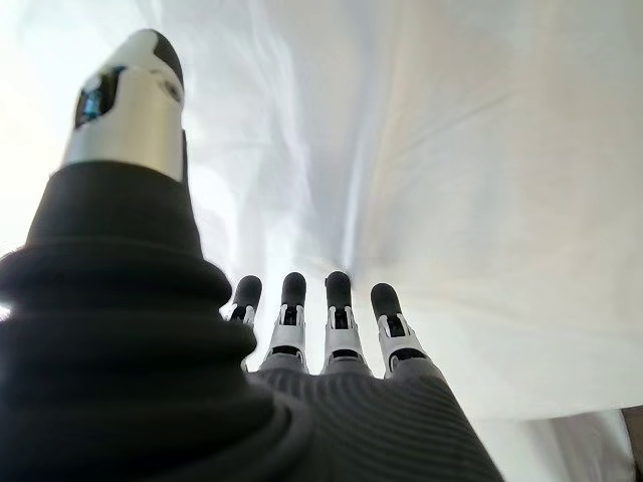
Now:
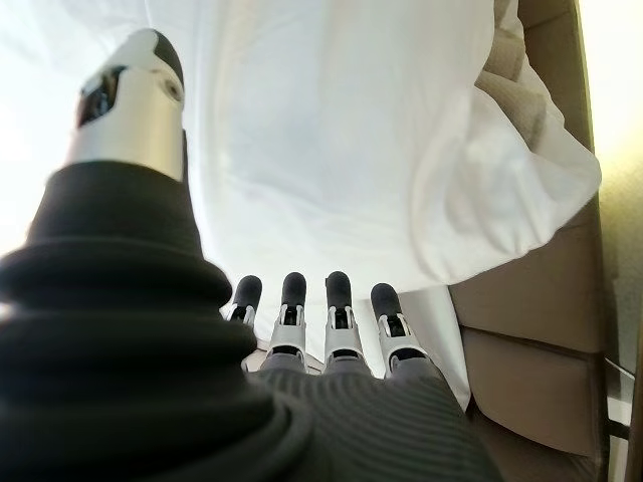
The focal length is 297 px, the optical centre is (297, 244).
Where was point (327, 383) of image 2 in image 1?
on the gripper
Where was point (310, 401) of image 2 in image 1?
on the gripper
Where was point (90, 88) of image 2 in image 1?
on the gripper
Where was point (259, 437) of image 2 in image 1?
on the gripper
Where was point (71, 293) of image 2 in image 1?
on the gripper
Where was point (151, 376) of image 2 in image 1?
on the gripper
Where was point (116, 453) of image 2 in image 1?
on the gripper
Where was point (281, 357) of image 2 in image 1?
on the gripper
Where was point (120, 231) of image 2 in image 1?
on the gripper
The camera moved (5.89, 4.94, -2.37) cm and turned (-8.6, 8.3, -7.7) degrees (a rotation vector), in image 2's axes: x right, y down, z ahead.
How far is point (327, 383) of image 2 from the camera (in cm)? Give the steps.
Same point in image 1: it moves with the camera, so can't triangulate
Depth ≈ 7.5 cm
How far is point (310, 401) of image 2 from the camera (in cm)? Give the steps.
Same point in image 1: it moves with the camera, so can't triangulate
Depth ≈ 6.9 cm
